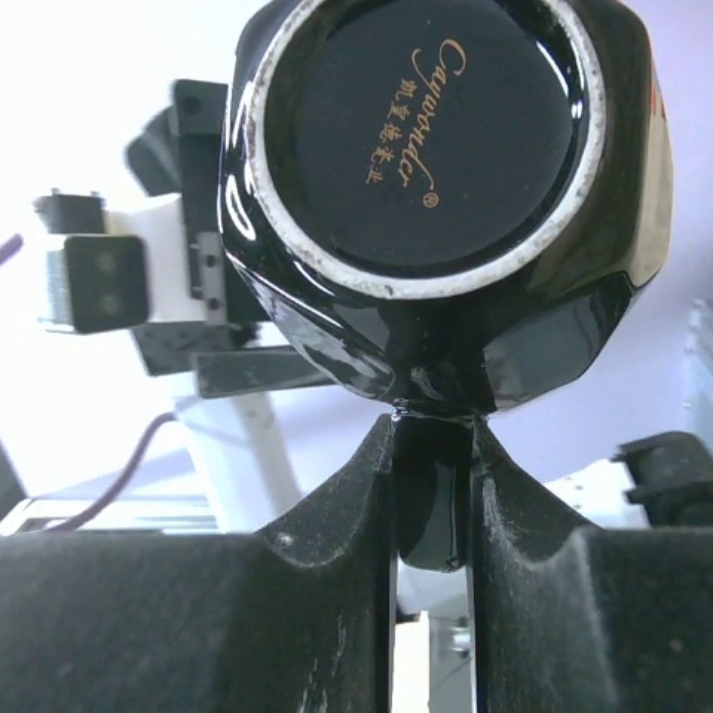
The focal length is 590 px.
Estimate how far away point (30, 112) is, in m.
0.59
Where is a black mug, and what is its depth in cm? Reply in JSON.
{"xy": [446, 170], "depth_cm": 7.6}
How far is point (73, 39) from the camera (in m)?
0.55
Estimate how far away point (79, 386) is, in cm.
74.8
